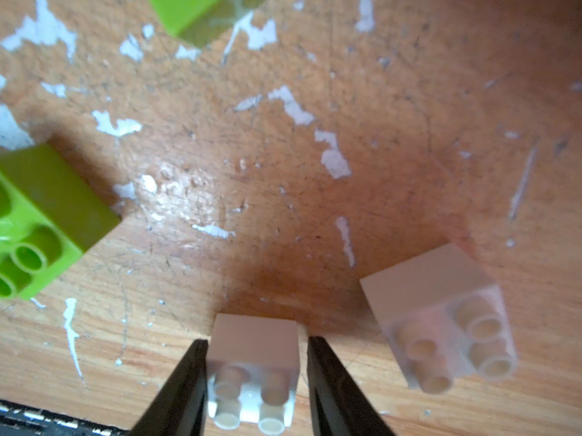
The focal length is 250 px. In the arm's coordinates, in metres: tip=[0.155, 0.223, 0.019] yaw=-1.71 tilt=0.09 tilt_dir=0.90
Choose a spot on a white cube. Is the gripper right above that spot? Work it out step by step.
White cube: pixel (253, 355)
Spot straight below the gripper: (260, 352)
Error right in the picture ≈ -0.001 m
Error up in the picture ≈ 0.010 m
Picture right, in the arm's axes = (cos(yaw), sin(yaw)) = (cos(-1.71), sin(-1.71)) = (-0.139, -0.990)
Picture up, in the arm's axes = (-sin(yaw), cos(yaw)) = (0.990, -0.139)
Move = error right * picture right + error up * picture up = -0.001 * (-0.139, -0.990) + 0.010 * (0.990, -0.139) = (0.010, 0.000) m
Goal = tip + move = (0.155, 0.223) + (0.010, 0.000) = (0.165, 0.223) m
Length of the move = sqrt(0.010^2 + 0.000^2) = 0.010 m
Lined up (within 0.02 m)? 0.010 < 0.02, so yes
